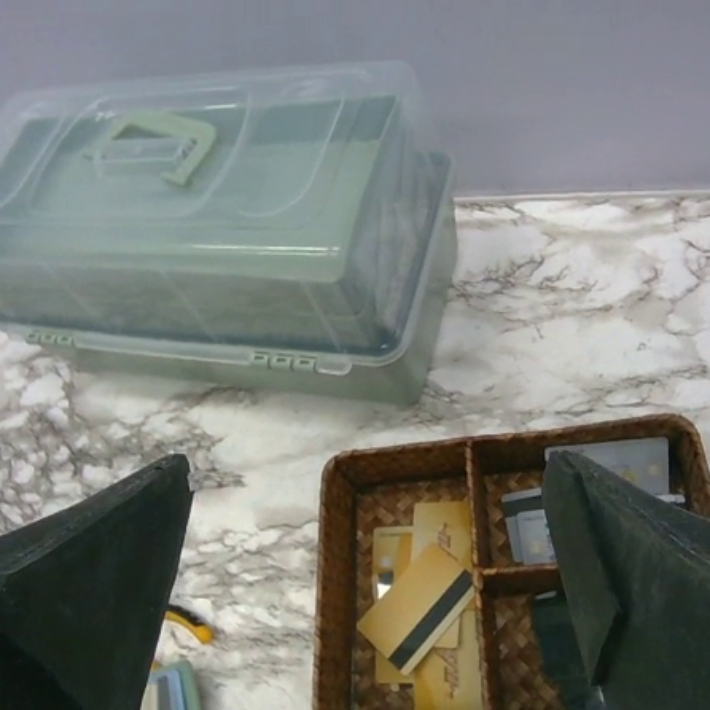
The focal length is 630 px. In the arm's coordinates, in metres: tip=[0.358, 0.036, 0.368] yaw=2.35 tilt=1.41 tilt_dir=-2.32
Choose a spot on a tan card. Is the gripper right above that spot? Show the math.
Tan card: at (406, 621)
Where the gripper would land: (510, 655)
Offset right in the image ≈ -0.072 m
Offset up in the image ≈ 0.025 m
Image right, in the arm's axes = (cos(yaw), sin(yaw)) = (cos(2.35), sin(2.35)) = (-0.703, 0.711)
Image up, in the arm's axes = (-sin(yaw), cos(yaw)) = (-0.711, -0.703)
Move = offset right · image right + offset up · image up = -0.072 · (-0.703, 0.711) + 0.025 · (-0.711, -0.703) = (0.033, -0.069) m
Target = tip + move = (0.358, 0.036) + (0.033, -0.069) = (0.391, -0.033) m
Length of the move = √(0.033² + (-0.069)²) = 0.076 m
Lined up (within 0.02 m)? 0.076 ≥ 0.02, so no
